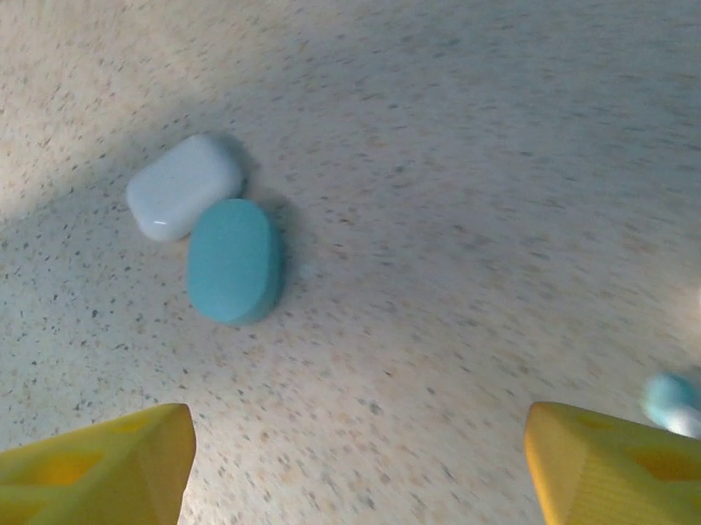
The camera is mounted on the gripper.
Horizontally in the frame, is the hand to the right or left of the pale white case seen at (184, 186)?
Right.
Hey, can you tell whether the teal case seen at (232, 260) is left or right of the gripper in this picture?
Left.
